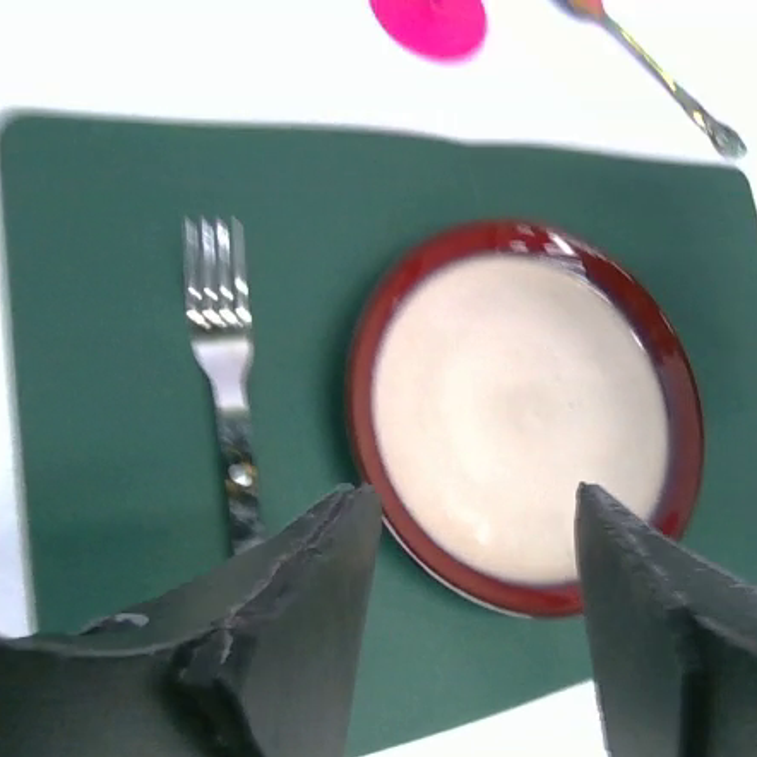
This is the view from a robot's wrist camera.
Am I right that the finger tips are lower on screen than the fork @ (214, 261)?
Yep.
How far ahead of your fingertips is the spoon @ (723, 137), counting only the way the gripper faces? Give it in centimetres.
37.4
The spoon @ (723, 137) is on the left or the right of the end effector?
right
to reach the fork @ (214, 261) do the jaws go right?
Nope.
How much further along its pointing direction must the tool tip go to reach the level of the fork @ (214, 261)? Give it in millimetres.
165
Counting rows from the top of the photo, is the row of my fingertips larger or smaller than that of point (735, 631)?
Smaller.
